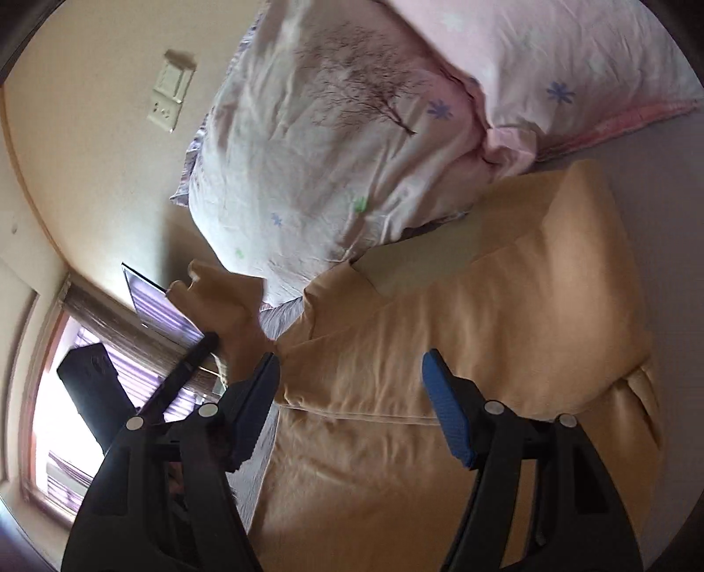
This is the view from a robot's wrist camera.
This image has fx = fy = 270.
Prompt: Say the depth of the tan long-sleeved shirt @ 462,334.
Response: The depth is 7.9 in.

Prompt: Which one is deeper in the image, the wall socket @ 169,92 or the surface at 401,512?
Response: The wall socket @ 169,92 is deeper.

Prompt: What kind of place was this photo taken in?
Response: It was taken in a bedroom.

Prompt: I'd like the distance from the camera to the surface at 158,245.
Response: The camera is 33.7 in from the surface at 158,245.

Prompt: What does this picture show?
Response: A robot or hand-held gripper is reaching over a tan garment laid out on a bed in front of some pillows.

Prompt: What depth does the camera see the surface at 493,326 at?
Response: 7.1 in or so.

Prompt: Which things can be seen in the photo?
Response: There is a tan garment, patterned pillows, a bed, black gripper fingers, a wall switch and socket, and a window with a curtain.

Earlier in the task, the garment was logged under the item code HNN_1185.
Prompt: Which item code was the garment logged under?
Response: The garment was logged under HNN_1185.

